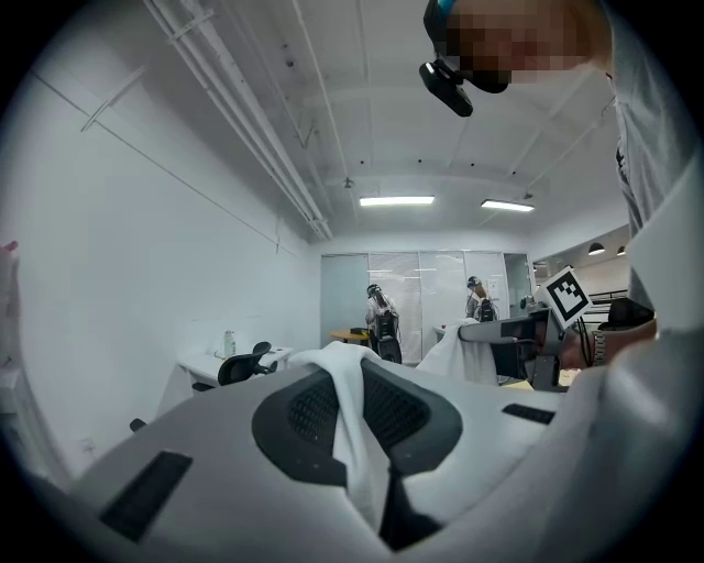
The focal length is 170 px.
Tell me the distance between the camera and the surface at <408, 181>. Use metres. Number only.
2.89
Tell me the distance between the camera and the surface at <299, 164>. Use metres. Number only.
2.62
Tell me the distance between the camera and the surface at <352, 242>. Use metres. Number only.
3.77
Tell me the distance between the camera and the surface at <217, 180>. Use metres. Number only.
1.26
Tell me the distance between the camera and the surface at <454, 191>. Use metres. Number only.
2.99
